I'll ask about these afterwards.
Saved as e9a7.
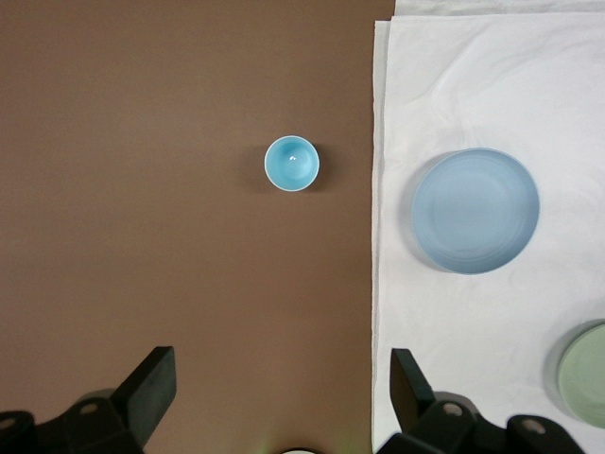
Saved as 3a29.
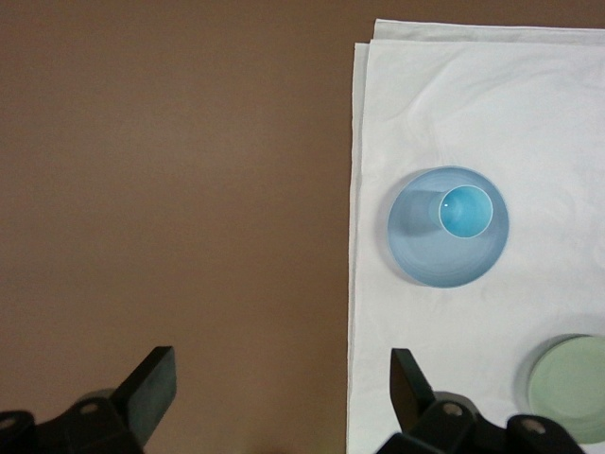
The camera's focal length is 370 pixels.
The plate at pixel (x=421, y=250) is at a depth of 61.0 cm.
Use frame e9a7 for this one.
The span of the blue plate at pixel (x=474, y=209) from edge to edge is 20.5 cm.
